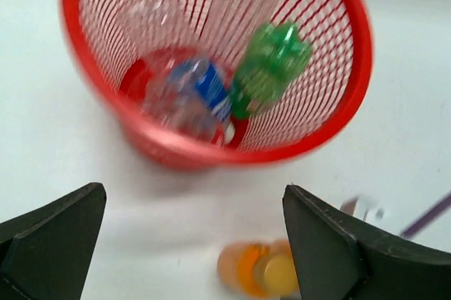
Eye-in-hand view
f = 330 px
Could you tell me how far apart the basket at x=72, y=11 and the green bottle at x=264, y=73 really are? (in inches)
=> around 7.5 inches
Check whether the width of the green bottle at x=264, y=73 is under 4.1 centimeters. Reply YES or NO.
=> NO
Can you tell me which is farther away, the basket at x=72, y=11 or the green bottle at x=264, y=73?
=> the green bottle
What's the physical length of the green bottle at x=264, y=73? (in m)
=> around 0.119 meters
